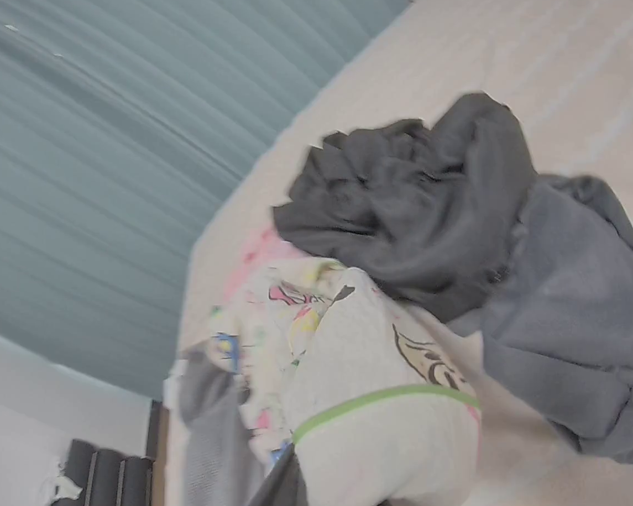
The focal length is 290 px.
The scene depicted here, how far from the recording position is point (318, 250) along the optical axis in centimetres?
29.5

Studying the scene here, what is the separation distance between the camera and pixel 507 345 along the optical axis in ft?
0.40

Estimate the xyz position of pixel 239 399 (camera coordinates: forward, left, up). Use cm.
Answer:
(25.8, 7.8, -14.6)

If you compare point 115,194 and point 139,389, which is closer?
point 115,194

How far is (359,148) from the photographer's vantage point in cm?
31.5

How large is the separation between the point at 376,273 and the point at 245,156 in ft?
4.15

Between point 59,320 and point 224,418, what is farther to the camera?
point 59,320

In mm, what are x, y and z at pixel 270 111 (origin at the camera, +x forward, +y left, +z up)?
(1265, 210, 656)

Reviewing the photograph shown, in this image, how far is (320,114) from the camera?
0.81 m

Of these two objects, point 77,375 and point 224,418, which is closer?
point 224,418

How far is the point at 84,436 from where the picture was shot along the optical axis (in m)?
1.19

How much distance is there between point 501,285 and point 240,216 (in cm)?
77.3

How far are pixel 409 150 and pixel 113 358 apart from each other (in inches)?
80.83

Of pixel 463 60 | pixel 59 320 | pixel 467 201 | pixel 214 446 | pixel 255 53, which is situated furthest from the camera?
pixel 59 320

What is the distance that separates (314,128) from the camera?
0.77 m

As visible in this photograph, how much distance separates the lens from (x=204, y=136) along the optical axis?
3.999 ft

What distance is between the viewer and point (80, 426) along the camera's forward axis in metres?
1.22

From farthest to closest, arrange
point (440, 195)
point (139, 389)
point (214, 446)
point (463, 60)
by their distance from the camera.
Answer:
point (139, 389), point (463, 60), point (214, 446), point (440, 195)

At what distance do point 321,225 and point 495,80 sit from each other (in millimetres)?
315

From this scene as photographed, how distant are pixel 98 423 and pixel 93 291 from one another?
2.821ft

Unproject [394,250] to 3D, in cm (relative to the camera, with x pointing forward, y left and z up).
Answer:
(20.6, -5.7, 0.2)

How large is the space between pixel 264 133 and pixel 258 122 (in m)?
0.06

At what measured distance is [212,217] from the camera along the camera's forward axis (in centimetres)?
139.7
